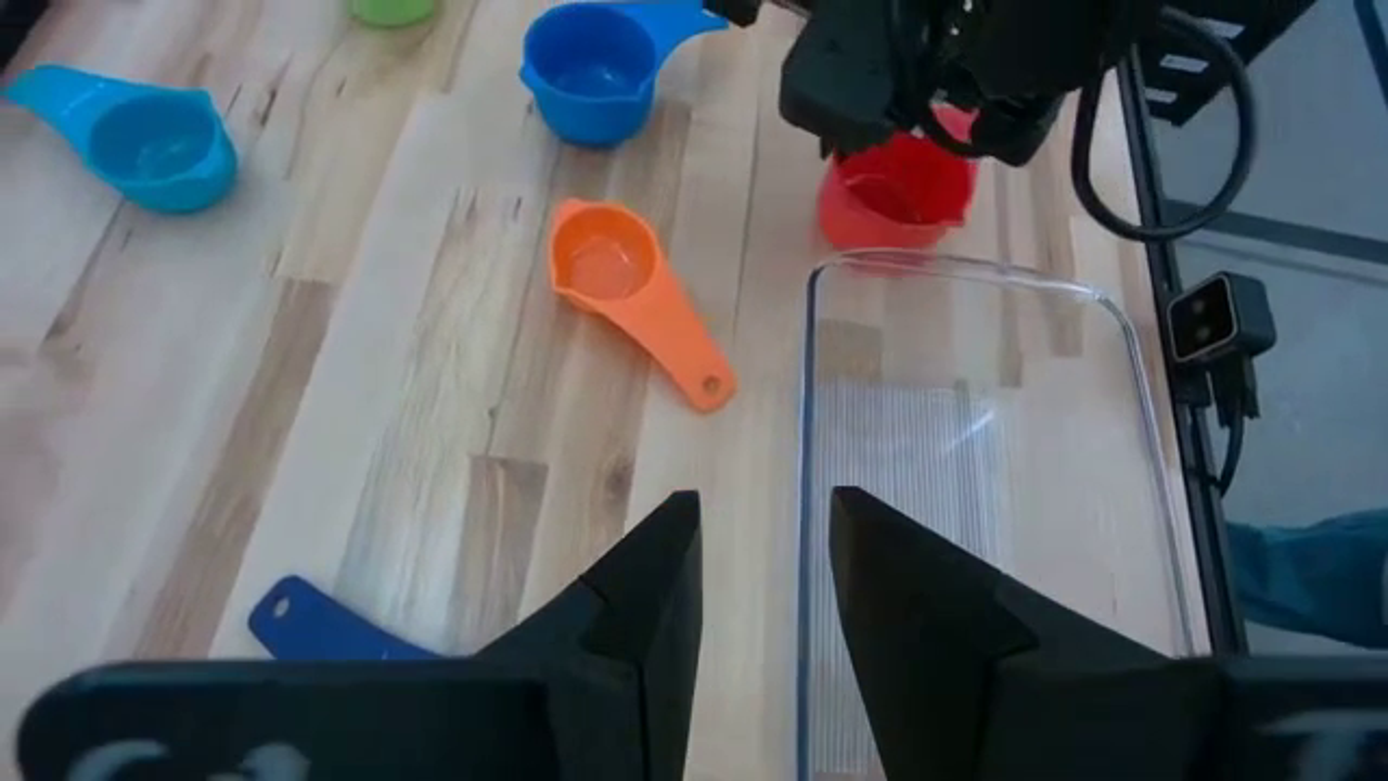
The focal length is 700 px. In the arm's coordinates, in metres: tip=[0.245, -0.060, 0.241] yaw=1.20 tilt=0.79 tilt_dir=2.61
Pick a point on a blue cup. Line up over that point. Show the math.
Blue cup: pixel (142, 129)
Where the gripper would land: (642, 653)
Gap right in the image ~ -0.284 m
Gap up in the image ~ 0.265 m
Image right, in the arm's axes = (cos(yaw), sin(yaw)) = (cos(1.20), sin(1.20)) = (0.362, 0.932)
Image up, in the arm's axes = (-sin(yaw), cos(yaw)) = (-0.932, 0.362)
Move = gap right * image right + gap up * image up = -0.284 * (0.362, 0.932) + 0.265 * (-0.932, 0.362) = (-0.350, -0.169) m
Goal = tip + move = (0.245, -0.060) + (-0.350, -0.169) = (-0.105, -0.229) m
Distance to move = sqrt((-0.350)**2 + (-0.169)**2) = 0.389 m
Lined up before moving (within 0.02 m)? 0.389 >= 0.02, so no
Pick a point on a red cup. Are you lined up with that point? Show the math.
Red cup: pixel (898, 187)
Where the gripper would land: (642, 653)
Gap right in the image ~ 0.152 m
Gap up in the image ~ 0.279 m
Image right, in the arm's axes = (cos(yaw), sin(yaw)) = (cos(1.20), sin(1.20)) = (0.362, 0.932)
Image up, in the arm's axes = (-sin(yaw), cos(yaw)) = (-0.932, 0.362)
Move = gap right * image right + gap up * image up = 0.152 * (0.362, 0.932) + 0.279 * (-0.932, 0.362) = (-0.205, 0.243) m
Goal = tip + move = (0.245, -0.060) + (-0.205, 0.243) = (0.040, 0.183) m
Distance to move = sqrt((-0.205)**2 + 0.243**2) = 0.318 m
Lined up (within 0.02 m)? 0.318 >= 0.02, so no
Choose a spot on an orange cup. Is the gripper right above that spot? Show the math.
Orange cup: pixel (610, 270)
Where the gripper would land: (642, 653)
Gap right in the image ~ -0.026 m
Gap up in the image ~ 0.204 m
Image right, in the arm's axes = (cos(yaw), sin(yaw)) = (cos(1.20), sin(1.20)) = (0.362, 0.932)
Image up, in the arm's axes = (-sin(yaw), cos(yaw)) = (-0.932, 0.362)
Move = gap right * image right + gap up * image up = -0.026 * (0.362, 0.932) + 0.204 * (-0.932, 0.362) = (-0.200, 0.050) m
Goal = tip + move = (0.245, -0.060) + (-0.200, 0.050) = (0.045, -0.010) m
Distance to move = sqrt((-0.200)**2 + 0.050**2) = 0.206 m
Lined up (within 0.02 m)? 0.206 >= 0.02, so no
